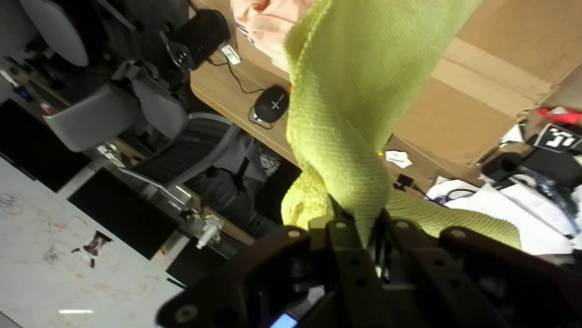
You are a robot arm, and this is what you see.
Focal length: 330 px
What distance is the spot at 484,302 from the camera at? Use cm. 7.9 centimeters
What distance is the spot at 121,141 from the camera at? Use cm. 266.5 centimeters
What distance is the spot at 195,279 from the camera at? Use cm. 293.0 centimeters
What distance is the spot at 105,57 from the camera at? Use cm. 344.7 centimeters
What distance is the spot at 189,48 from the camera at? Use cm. 93.1 centimeters
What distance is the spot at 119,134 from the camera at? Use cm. 246.5 centimeters
